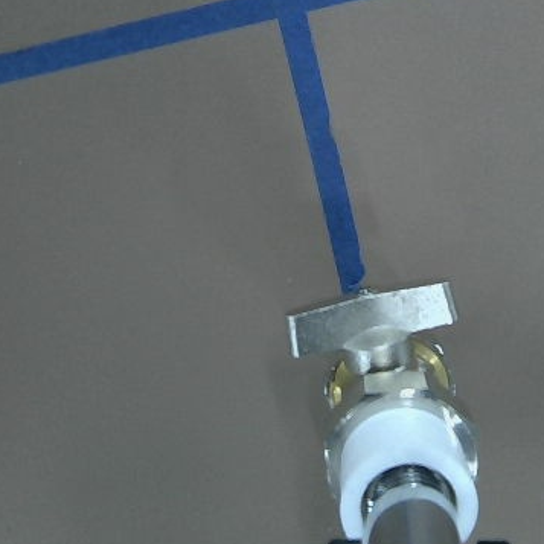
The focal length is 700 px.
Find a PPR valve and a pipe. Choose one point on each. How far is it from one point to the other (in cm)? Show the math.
PPR valve: at (396, 421), depth ≈ 18.4 cm
Pipe: at (407, 526), depth ≈ 15.7 cm
Difference across the image ≈ 1.5 cm
Depth difference = 18.4 - 15.7 = 2.7 cm
Straight-line distance = sqrt(difference across the image^2 + depth difference^2) = sqrt(1.5^2 + 2.7^2) = 3.1 cm
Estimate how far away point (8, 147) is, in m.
0.247
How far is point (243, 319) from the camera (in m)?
0.256
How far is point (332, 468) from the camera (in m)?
0.186
